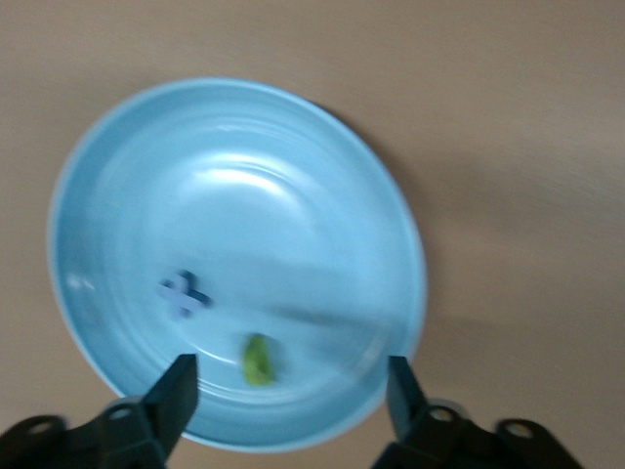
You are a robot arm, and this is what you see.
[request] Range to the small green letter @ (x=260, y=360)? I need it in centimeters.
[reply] 21.3
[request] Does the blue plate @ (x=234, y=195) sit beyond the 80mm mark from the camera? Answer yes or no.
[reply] Yes.
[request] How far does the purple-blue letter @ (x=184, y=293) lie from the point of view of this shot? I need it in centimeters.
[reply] 21.4
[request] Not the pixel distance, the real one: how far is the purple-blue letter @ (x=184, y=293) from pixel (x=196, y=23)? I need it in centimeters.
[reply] 14.2
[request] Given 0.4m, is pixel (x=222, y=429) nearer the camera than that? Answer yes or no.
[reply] Yes.
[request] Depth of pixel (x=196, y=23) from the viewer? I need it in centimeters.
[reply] 18.9
